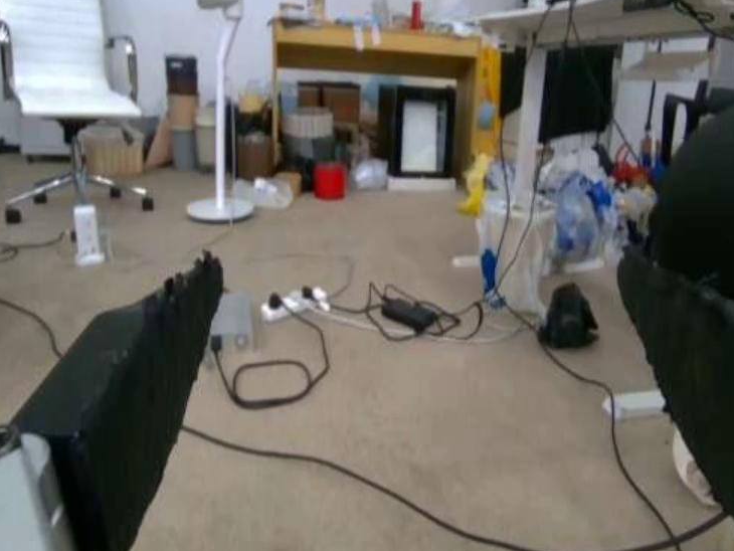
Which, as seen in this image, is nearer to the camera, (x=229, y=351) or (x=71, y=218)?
(x=229, y=351)

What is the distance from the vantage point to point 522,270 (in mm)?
1563

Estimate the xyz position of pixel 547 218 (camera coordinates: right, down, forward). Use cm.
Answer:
(58.2, -13.9, 155.5)

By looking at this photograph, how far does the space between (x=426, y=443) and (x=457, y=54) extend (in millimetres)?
2712

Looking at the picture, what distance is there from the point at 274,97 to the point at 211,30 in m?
0.923

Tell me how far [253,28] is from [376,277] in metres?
2.546

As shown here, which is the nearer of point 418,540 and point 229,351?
point 418,540

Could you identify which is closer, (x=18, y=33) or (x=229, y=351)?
(x=229, y=351)

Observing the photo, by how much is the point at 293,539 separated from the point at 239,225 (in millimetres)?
1673

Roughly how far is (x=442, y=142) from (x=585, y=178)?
1.153m

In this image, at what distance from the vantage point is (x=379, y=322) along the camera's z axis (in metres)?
1.523

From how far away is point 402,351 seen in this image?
1370 millimetres

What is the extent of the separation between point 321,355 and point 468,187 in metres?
2.058

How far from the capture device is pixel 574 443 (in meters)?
1.054

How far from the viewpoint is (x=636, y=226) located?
2463 mm

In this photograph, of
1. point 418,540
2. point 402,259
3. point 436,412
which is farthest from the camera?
point 402,259

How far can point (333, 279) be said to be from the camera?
1805mm

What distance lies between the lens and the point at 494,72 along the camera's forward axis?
4.127m

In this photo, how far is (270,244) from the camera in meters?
2.115

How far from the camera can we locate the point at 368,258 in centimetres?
202.2

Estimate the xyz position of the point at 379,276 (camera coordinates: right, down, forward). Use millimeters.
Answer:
(50, -2, 1869)

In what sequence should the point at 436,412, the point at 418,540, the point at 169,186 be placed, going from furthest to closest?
1. the point at 169,186
2. the point at 436,412
3. the point at 418,540

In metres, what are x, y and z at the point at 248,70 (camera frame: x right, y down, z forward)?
(-0.910, -1.193, 3.817)
